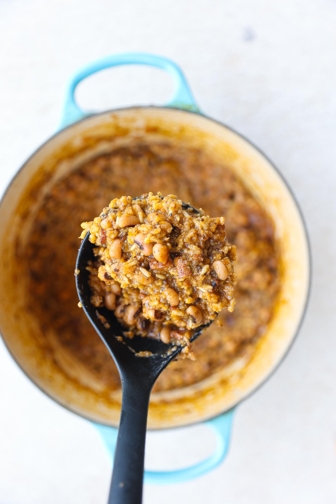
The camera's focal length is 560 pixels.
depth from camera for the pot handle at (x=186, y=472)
~17.7 inches.

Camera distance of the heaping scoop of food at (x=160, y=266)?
~13.7 inches.

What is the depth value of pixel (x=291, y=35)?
~19.9 inches.

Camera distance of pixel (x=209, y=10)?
~19.9 inches.

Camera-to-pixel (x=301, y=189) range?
~19.9 inches.

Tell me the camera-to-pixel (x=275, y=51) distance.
~19.8 inches.

